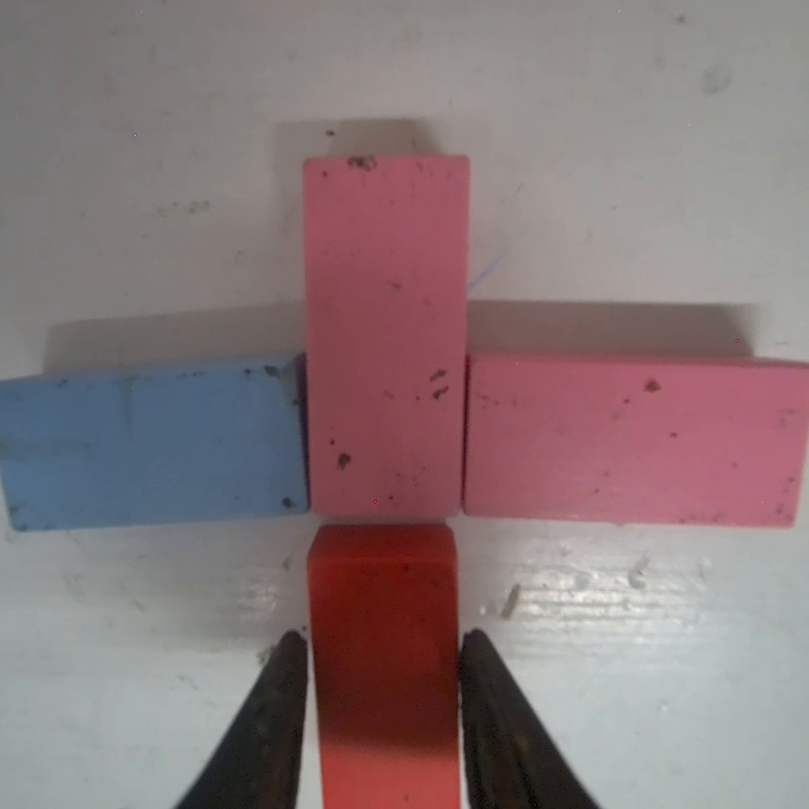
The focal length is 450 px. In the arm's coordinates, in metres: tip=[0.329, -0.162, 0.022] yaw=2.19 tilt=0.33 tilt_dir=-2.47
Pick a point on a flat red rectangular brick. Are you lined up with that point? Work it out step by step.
Flat red rectangular brick: at (383, 582)
Spot straight below the gripper: (380, 652)
Offset right in the image ~ 0.000 m
Offset up in the image ~ 0.019 m
Image right, in the arm's axes = (cos(yaw), sin(yaw)) = (cos(2.19), sin(2.19)) = (-0.580, 0.814)
Image up, in the arm's axes = (-sin(yaw), cos(yaw)) = (-0.814, -0.580)
Move = offset right * image right + offset up * image up = 0.000 * (-0.580, 0.814) + 0.019 * (-0.814, -0.580) = (-0.015, -0.011) m
Goal = tip + move = (0.329, -0.162) + (-0.015, -0.011) = (0.314, -0.173) m
Distance to move = sqrt((-0.015)**2 + (-0.011)**2) = 0.019 m
Lined up (within 0.02 m)? 0.019 < 0.02, so yes
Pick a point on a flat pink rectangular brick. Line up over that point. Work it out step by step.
Flat pink rectangular brick: at (383, 330)
Spot straight below the gripper: (380, 652)
Offset right in the image ~ 0.001 m
Offset up in the image ~ 0.063 m
Image right, in the arm's axes = (cos(yaw), sin(yaw)) = (cos(2.19), sin(2.19)) = (-0.580, 0.814)
Image up, in the arm's axes = (-sin(yaw), cos(yaw)) = (-0.814, -0.580)
Move = offset right * image right + offset up * image up = 0.001 * (-0.580, 0.814) + 0.063 * (-0.814, -0.580) = (-0.052, -0.036) m
Goal = tip + move = (0.329, -0.162) + (-0.052, -0.036) = (0.277, -0.198) m
Distance to move = sqrt((-0.052)**2 + (-0.036)**2) = 0.063 m
Lined up already (within 0.02 m)? 0.063 >= 0.02, so no
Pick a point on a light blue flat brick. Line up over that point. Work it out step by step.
Light blue flat brick: at (149, 444)
Spot straight below the gripper: (380, 652)
Offset right in the image ~ -0.044 m
Offset up in the image ~ 0.044 m
Image right, in the arm's axes = (cos(yaw), sin(yaw)) = (cos(2.19), sin(2.19)) = (-0.580, 0.814)
Image up, in the arm's axes = (-sin(yaw), cos(yaw)) = (-0.814, -0.580)
Move = offset right * image right + offset up * image up = -0.044 * (-0.580, 0.814) + 0.044 * (-0.814, -0.580) = (-0.010, -0.061) m
Goal = tip + move = (0.329, -0.162) + (-0.010, -0.061) = (0.319, -0.223) m
Distance to move = sqrt((-0.010)**2 + (-0.061)**2) = 0.062 m
Lined up already (within 0.02 m)? 0.062 >= 0.02, so no
